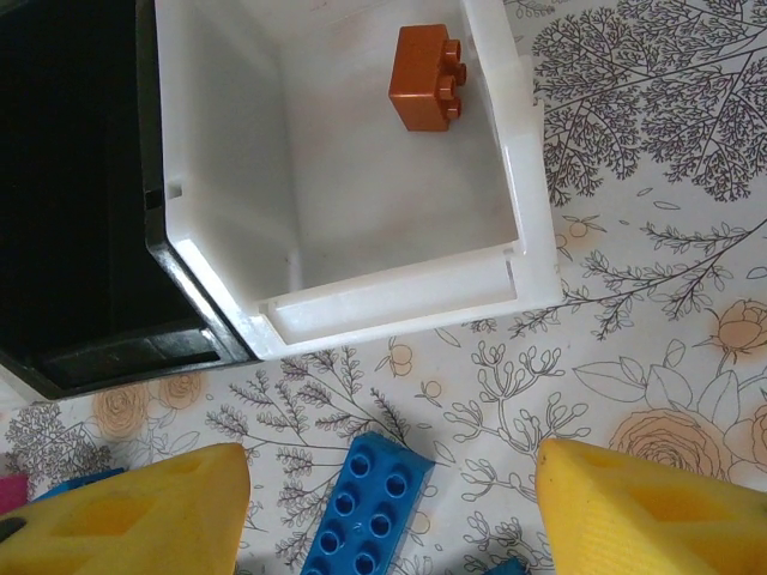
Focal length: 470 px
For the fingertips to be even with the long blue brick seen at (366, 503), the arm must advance 0.058 metres.
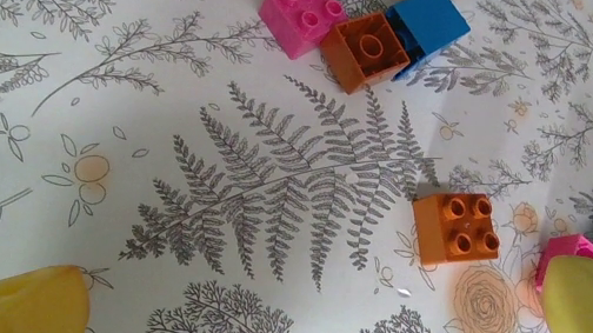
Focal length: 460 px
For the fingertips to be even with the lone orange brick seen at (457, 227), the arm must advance 0.101 metres.
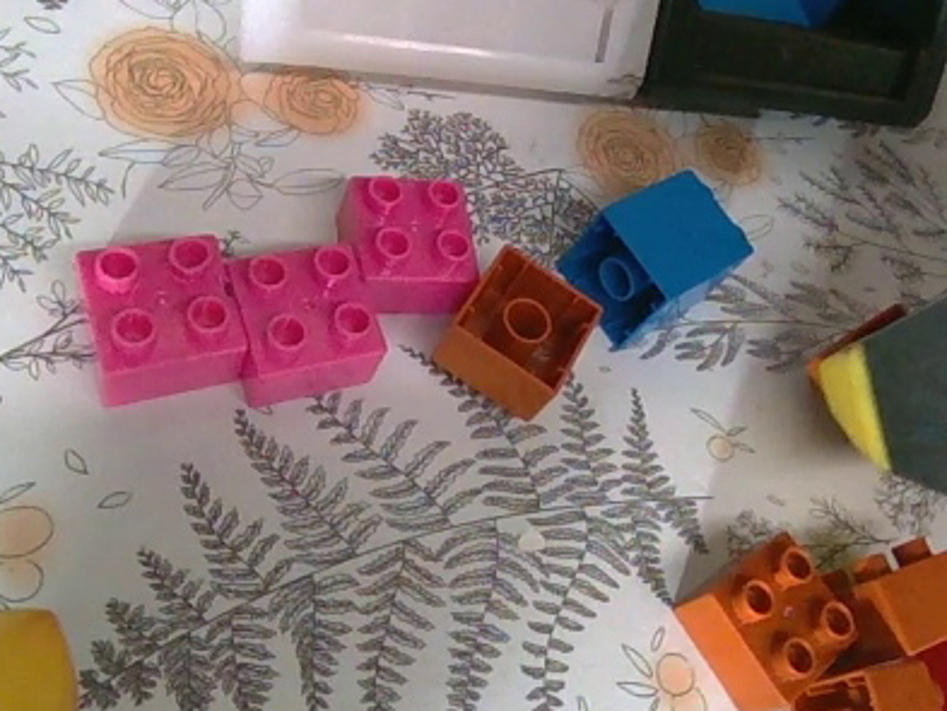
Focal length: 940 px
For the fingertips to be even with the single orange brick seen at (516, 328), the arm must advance 0.152 metres.
